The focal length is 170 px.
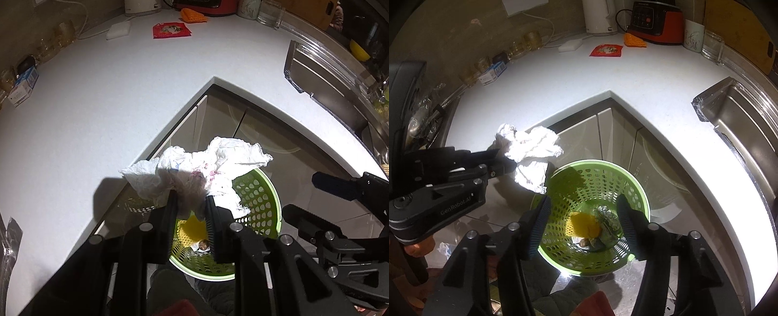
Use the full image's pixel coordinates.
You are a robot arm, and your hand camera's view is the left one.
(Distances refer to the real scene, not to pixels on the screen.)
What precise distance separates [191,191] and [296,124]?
21.5 cm

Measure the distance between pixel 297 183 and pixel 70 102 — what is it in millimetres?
505

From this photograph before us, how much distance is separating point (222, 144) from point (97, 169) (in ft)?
0.453

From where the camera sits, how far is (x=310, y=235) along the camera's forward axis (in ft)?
0.280

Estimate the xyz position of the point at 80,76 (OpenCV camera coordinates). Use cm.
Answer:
(-22.5, -16.3, 24.0)

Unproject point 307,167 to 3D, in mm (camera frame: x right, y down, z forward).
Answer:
(238, 19, 287)

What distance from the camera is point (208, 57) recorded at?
271mm

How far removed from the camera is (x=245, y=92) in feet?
0.783

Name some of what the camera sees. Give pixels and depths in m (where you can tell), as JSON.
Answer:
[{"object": "crumpled white paper towel", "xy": [219, 158], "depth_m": 0.125}, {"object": "white counter", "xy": [112, 103], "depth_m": 0.207}, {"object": "red packet", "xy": [170, 30], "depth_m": 0.322}, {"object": "small carton", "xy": [23, 86]}, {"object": "green perforated basket", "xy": [262, 205], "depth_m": 0.353}, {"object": "white block", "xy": [118, 30], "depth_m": 0.310}]

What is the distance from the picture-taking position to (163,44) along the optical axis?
293mm

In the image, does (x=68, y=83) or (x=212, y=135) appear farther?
(x=212, y=135)

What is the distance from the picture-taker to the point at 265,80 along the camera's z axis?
0.839 feet

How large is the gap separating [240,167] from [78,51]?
0.496 m

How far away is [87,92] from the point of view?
21.8 centimetres

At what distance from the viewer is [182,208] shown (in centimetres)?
11.4

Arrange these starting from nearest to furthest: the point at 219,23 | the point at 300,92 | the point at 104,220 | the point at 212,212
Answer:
the point at 212,212, the point at 104,220, the point at 300,92, the point at 219,23

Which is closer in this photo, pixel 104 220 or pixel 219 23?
pixel 104 220

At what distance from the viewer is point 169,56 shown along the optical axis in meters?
0.266
